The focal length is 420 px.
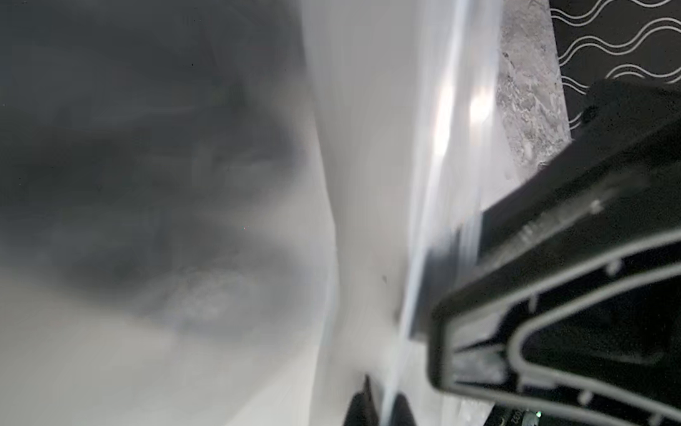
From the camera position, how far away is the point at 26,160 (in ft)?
0.44

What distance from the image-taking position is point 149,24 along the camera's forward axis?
155 mm

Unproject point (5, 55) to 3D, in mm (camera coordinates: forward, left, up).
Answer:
(130, 97, 44)

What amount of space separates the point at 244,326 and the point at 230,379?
0.02 metres

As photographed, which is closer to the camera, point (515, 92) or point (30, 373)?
point (30, 373)

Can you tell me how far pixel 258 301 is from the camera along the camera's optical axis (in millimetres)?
193

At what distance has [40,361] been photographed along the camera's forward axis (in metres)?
0.14

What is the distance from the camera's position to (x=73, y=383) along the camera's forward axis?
148 mm

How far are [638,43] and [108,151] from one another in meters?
0.53

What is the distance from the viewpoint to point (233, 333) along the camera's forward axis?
18.5 centimetres

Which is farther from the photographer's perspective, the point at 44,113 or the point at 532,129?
the point at 532,129

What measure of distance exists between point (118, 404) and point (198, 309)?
0.04 m

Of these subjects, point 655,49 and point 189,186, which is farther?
point 655,49

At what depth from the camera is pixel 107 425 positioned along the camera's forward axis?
155 millimetres

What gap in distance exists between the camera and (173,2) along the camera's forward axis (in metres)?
0.16

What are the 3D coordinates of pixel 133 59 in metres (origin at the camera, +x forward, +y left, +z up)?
(0.152, 0.072, 0.051)

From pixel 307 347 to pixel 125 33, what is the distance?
5.82 inches

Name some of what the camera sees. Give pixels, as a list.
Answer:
- zip-top bag [376,20]
